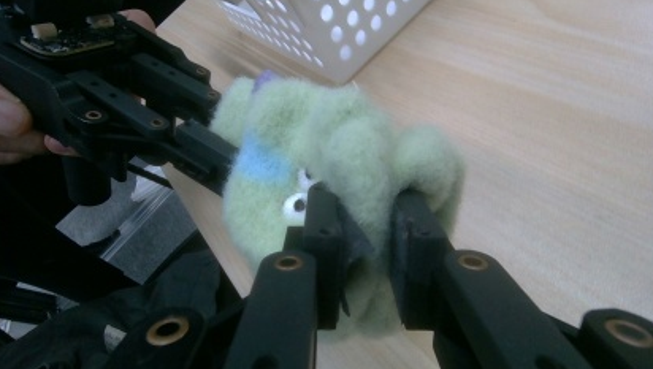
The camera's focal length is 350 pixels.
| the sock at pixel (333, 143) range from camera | 0.085 m |
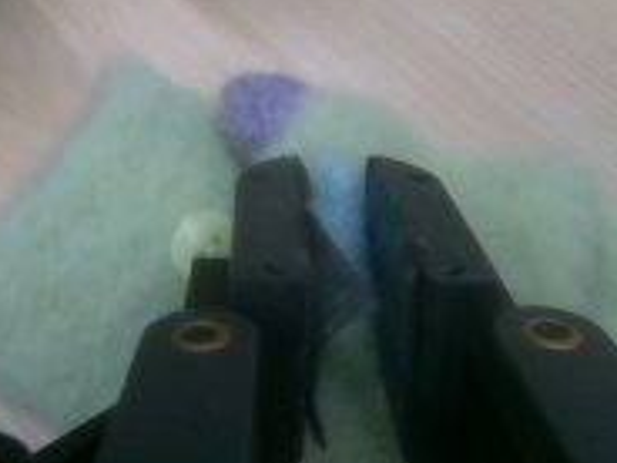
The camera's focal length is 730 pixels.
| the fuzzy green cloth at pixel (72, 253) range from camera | 0.154 m |
